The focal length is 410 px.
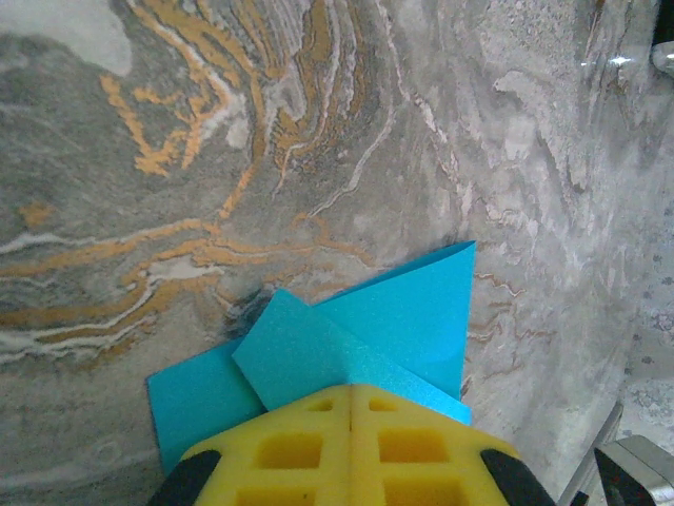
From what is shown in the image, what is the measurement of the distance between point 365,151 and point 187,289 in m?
0.04

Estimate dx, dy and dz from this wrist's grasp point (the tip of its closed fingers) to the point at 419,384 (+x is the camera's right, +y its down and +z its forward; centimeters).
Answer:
(1.9, 0.0, 1.8)

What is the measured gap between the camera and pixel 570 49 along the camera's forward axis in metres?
0.15

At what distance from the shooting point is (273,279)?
73 mm

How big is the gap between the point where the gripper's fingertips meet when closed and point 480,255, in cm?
6.8

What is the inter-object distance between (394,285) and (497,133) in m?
0.06

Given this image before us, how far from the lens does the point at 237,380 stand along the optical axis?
0.07 meters

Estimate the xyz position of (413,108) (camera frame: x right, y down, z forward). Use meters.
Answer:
(0.016, -0.032, 0.091)

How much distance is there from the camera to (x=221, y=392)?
0.231 feet

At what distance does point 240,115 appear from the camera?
0.06 meters

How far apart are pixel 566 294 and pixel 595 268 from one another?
5.8 cm

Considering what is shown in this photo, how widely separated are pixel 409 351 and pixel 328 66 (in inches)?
2.82

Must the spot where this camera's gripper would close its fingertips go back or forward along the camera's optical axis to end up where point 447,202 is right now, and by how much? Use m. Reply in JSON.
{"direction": "forward", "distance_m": 0.018}

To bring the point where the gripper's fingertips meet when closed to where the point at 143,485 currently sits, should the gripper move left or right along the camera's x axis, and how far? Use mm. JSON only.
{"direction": "left", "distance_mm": 32}

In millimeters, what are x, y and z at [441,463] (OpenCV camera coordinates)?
(15, 32, 62)

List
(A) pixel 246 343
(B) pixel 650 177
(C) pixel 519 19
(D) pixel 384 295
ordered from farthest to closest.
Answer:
(B) pixel 650 177 → (C) pixel 519 19 → (D) pixel 384 295 → (A) pixel 246 343

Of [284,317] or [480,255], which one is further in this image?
[480,255]

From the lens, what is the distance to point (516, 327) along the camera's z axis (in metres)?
0.17

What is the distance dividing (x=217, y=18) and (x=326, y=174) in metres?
0.03

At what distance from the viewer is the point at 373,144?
85mm

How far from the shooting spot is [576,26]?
153 millimetres

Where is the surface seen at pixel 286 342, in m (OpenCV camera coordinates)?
(-0.010, 0.017, 0.077)

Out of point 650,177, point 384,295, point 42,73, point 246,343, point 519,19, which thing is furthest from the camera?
point 650,177

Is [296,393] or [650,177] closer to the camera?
[296,393]

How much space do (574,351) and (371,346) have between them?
9.09 inches

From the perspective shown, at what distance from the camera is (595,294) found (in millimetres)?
280

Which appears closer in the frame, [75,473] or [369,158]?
[75,473]
